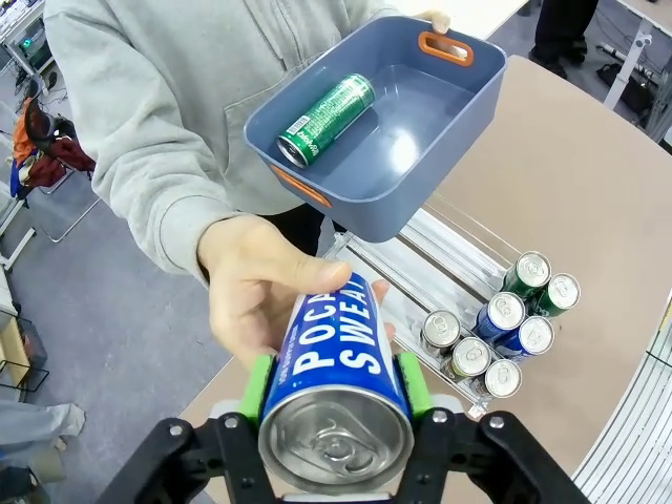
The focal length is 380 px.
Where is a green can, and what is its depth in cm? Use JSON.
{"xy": [327, 119], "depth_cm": 42.7}
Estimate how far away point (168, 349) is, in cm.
158.7
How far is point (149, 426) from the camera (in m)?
1.454
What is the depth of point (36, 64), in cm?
275.1
